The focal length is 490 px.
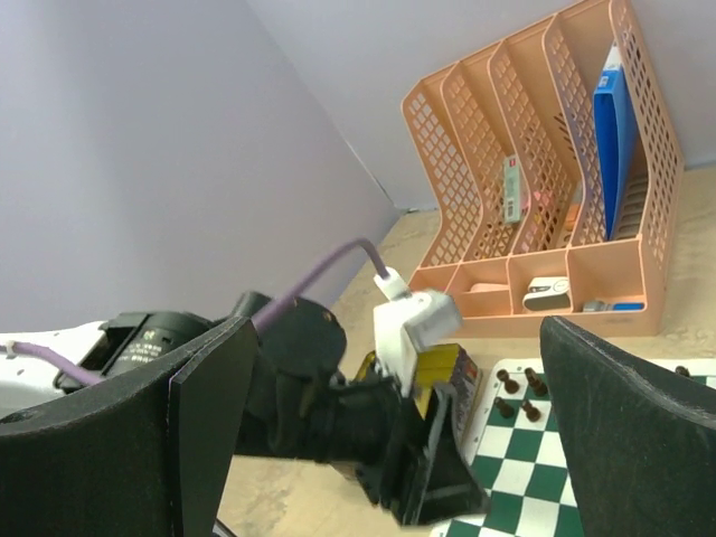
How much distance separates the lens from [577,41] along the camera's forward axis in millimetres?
610

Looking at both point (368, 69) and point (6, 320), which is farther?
point (368, 69)

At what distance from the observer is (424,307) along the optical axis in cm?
33.7

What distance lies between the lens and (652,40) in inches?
22.81

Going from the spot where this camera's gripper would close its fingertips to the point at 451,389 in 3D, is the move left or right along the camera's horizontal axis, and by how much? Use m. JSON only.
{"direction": "right", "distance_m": 0.052}

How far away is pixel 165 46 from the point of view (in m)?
0.865

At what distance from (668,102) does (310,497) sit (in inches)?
28.27

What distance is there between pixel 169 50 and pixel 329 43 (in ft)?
0.909

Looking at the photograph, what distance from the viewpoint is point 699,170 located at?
629 mm

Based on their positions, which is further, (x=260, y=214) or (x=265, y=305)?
(x=260, y=214)

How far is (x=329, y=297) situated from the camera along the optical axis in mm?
1034

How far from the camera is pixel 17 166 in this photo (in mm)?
740

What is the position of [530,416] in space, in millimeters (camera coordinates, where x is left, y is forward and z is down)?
(-189, 511, 162)

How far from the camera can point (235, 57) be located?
3.084 feet

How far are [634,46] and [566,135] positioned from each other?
0.177m

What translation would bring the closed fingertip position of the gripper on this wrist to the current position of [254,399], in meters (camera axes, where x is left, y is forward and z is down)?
(0.069, 0.125, 0.055)

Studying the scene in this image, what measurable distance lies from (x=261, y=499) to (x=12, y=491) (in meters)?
0.727

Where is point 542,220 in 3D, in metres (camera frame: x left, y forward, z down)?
(-0.268, 0.685, -0.069)

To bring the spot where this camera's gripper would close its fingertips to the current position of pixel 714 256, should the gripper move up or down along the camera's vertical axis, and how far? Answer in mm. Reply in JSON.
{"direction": "up", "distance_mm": 31}

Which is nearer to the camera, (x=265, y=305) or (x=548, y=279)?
(x=265, y=305)

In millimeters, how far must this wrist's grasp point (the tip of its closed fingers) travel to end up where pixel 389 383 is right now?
203

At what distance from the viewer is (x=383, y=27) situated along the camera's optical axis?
81.1 cm

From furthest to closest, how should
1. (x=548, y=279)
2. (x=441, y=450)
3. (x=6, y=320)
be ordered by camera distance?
(x=6, y=320), (x=548, y=279), (x=441, y=450)

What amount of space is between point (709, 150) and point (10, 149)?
98.5cm

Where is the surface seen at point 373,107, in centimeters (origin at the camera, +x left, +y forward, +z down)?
(-3.2, 96.8, -31.7)

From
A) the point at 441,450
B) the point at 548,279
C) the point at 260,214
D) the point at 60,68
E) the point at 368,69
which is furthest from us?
the point at 260,214

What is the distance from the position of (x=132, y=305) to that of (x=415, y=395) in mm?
628
